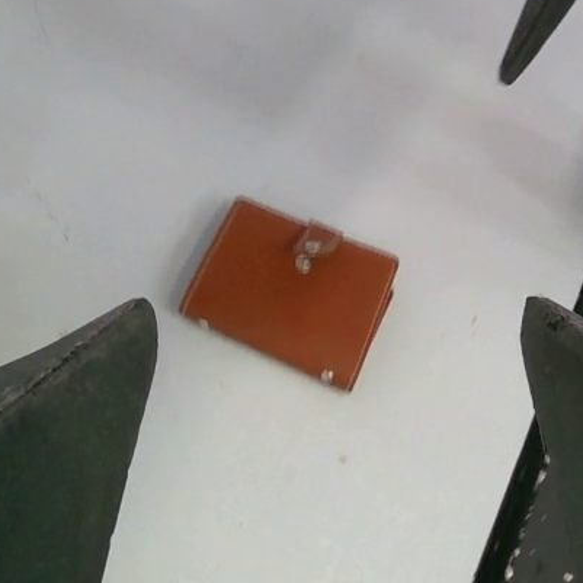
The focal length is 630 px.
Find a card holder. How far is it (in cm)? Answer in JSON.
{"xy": [292, 285], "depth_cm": 35.2}
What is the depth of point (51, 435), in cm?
9.3
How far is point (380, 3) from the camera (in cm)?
49.8
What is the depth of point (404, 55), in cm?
47.8
